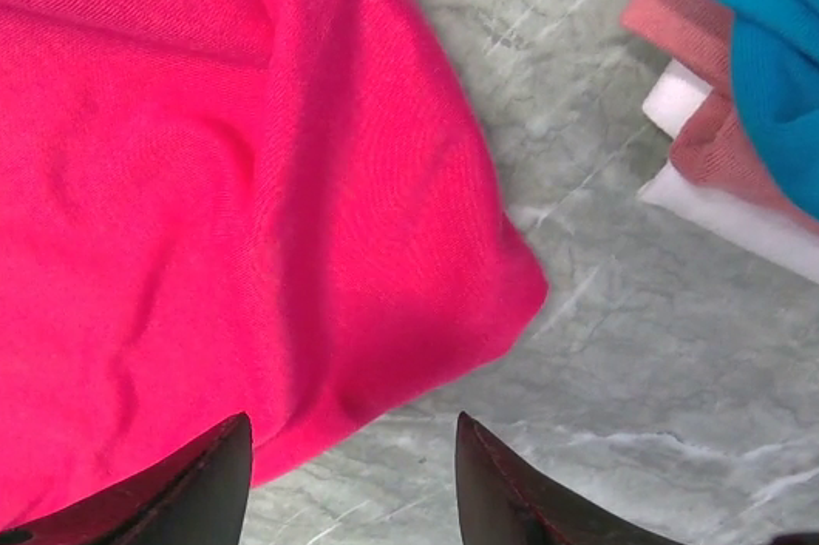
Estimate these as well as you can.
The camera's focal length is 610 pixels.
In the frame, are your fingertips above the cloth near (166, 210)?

No

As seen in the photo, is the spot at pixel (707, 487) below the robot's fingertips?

Yes

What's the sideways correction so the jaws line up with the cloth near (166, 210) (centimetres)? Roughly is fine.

Left by 5 cm

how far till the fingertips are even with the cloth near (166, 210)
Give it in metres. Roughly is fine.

0.05 m

